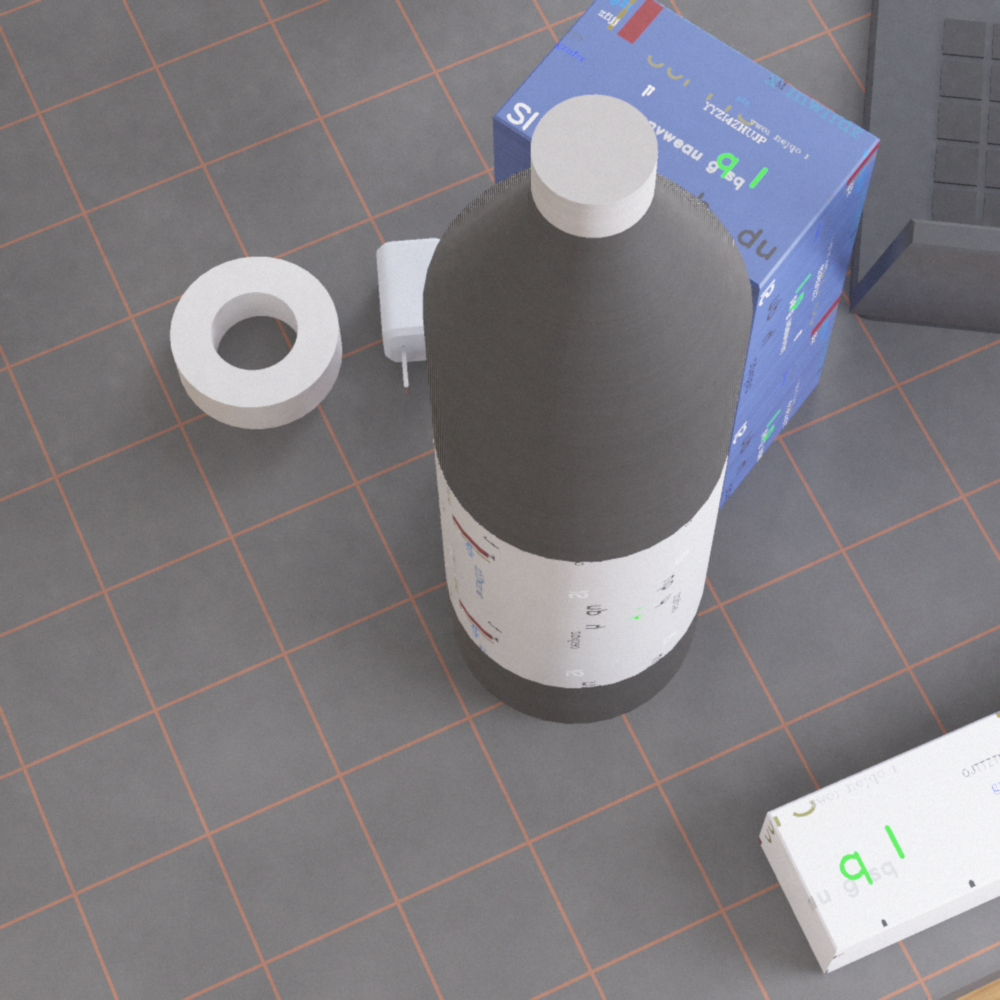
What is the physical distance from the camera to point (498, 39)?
0.946 meters

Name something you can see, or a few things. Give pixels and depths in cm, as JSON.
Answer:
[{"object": "bottle", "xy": [582, 415], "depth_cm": 61.5}]

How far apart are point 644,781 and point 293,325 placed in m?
0.216

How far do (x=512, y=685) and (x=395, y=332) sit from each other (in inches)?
5.55

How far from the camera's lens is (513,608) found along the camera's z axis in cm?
74.5

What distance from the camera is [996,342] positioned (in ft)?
2.927

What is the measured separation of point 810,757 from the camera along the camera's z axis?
0.831 meters

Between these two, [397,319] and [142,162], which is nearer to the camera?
[397,319]

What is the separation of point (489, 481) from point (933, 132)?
33.1 centimetres

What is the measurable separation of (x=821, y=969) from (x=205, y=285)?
1.082 ft

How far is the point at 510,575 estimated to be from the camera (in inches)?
28.32

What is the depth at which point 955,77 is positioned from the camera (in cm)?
92.2

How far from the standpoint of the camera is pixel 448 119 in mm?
932

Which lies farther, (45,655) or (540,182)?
(45,655)

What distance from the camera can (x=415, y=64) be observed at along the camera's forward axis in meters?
0.942

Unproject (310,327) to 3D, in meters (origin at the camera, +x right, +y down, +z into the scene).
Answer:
(-0.069, -0.063, 0.877)

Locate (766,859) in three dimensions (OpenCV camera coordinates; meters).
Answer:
(0.091, 0.122, 0.818)

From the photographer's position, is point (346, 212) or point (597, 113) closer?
point (597, 113)
